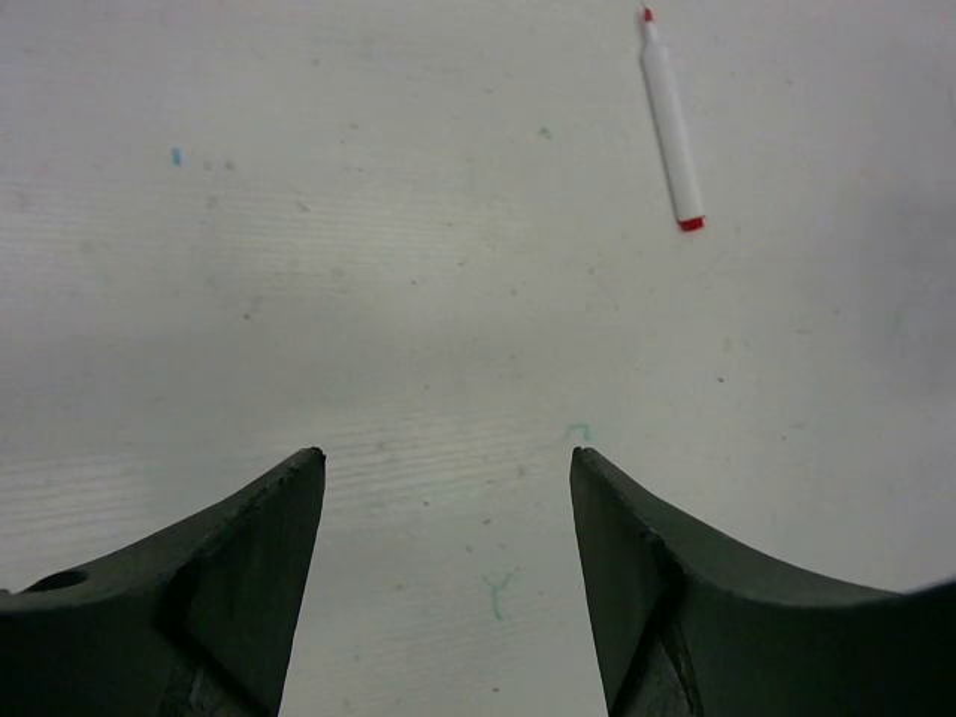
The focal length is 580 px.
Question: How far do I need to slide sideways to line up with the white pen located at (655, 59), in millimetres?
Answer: right 95

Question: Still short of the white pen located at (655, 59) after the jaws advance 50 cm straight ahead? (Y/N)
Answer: N.

